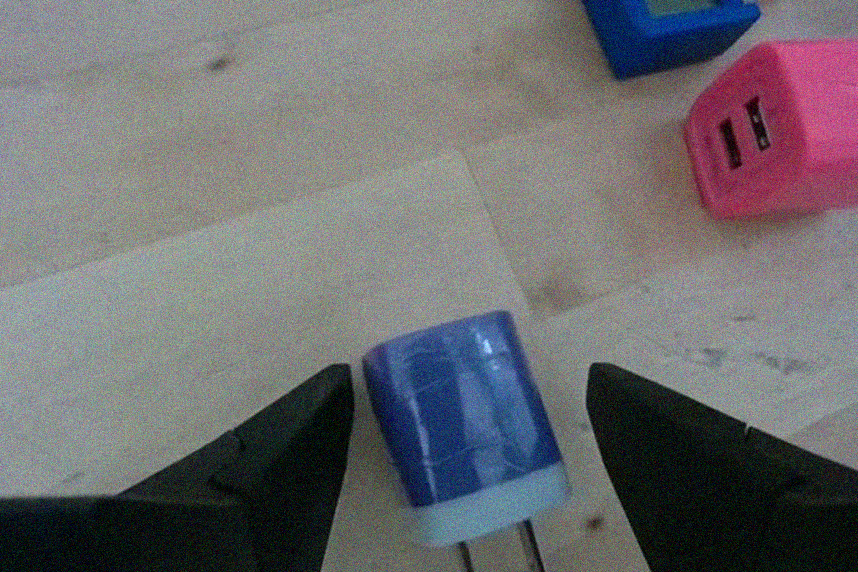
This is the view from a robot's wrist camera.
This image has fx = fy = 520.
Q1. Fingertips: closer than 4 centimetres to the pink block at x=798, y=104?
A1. No

